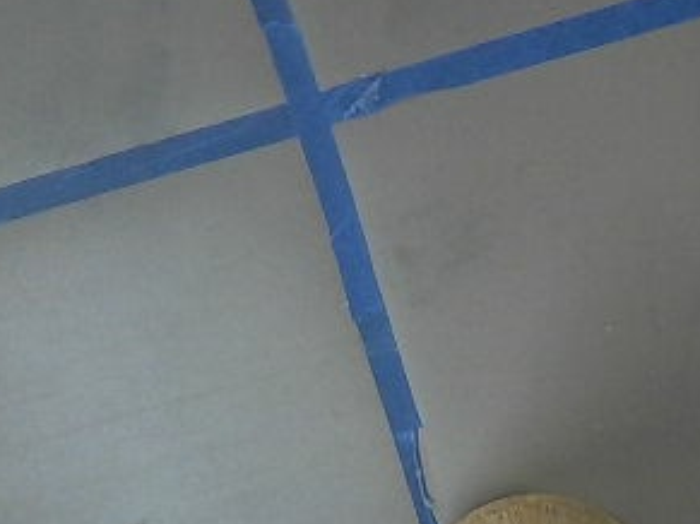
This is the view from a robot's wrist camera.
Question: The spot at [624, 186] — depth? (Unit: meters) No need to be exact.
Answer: 0.33 metres

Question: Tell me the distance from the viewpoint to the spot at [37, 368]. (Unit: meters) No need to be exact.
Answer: 0.36 metres

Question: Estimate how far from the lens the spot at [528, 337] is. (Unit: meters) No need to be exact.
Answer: 0.34 metres

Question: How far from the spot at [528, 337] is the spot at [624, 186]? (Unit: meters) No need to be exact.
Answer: 0.05 metres

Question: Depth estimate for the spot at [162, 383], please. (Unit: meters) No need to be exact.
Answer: 0.35 metres

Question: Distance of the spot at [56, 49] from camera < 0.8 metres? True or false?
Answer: true

